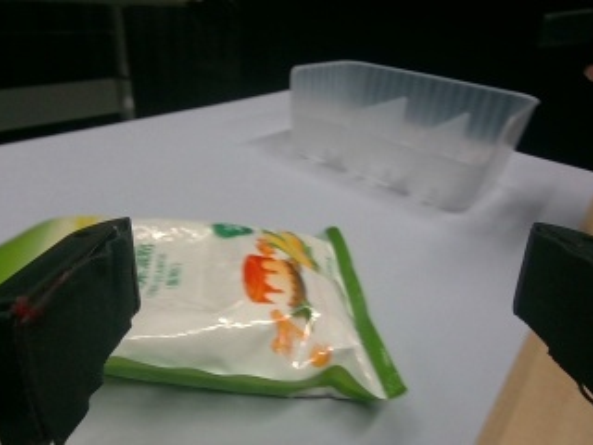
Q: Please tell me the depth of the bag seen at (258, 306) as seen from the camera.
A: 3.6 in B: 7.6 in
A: B
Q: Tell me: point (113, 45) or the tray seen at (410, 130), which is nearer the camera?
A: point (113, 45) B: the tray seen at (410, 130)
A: B
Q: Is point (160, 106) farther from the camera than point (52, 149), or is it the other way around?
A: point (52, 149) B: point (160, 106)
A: B
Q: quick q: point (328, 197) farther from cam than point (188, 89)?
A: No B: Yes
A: A
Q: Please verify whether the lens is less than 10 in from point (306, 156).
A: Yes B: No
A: B
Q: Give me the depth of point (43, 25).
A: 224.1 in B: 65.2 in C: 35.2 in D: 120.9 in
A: B
